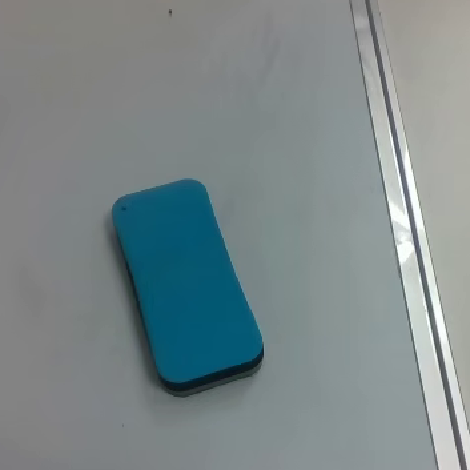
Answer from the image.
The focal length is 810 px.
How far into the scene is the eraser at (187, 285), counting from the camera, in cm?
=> 43
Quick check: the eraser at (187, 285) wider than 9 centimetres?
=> Nope
